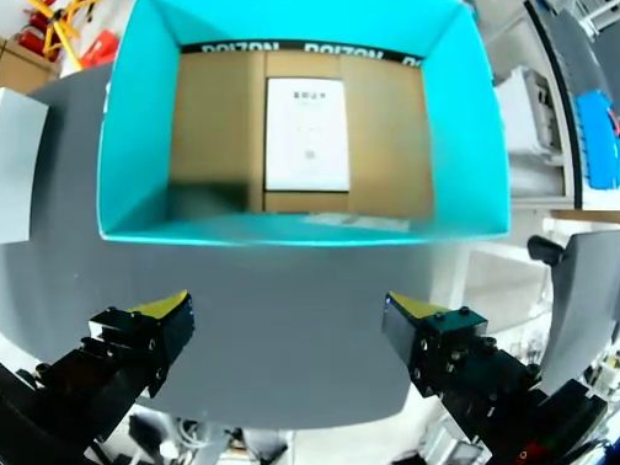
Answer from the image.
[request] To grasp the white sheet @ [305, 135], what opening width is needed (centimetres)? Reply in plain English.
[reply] 11.2 cm
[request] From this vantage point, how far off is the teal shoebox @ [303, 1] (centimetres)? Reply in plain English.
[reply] The teal shoebox @ [303, 1] sits about 24.0 cm away.
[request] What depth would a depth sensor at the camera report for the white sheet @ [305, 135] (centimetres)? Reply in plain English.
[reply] I'd say 34.7 cm.
